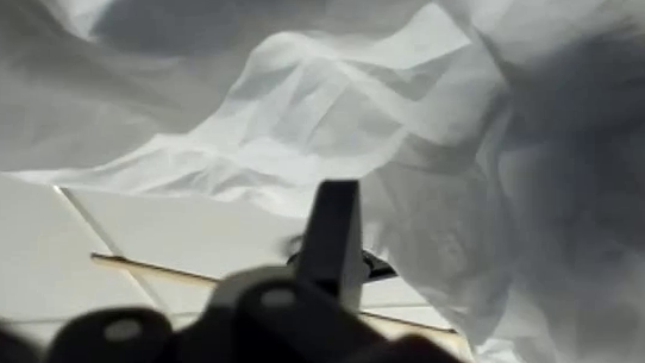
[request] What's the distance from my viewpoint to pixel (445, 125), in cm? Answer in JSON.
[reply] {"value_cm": 24.0}
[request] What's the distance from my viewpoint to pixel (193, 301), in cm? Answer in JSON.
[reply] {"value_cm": 35.1}
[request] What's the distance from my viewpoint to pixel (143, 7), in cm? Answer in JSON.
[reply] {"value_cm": 22.1}
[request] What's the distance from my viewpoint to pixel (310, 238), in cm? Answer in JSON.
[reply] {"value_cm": 13.5}
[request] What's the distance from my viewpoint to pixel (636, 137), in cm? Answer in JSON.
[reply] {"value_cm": 22.7}
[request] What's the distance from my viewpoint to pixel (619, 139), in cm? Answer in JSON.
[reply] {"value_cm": 23.0}
